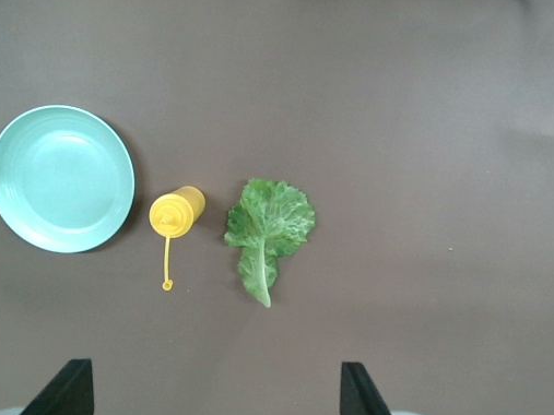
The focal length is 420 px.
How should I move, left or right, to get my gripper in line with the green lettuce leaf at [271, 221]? Right
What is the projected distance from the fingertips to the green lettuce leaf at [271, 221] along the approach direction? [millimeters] Roughly 418 mm
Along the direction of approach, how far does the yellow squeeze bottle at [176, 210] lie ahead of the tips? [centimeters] Roughly 29.1 cm
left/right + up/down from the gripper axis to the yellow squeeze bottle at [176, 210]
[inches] Left by 2.5 in, up by 1.4 in
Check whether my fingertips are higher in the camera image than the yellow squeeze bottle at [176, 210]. No
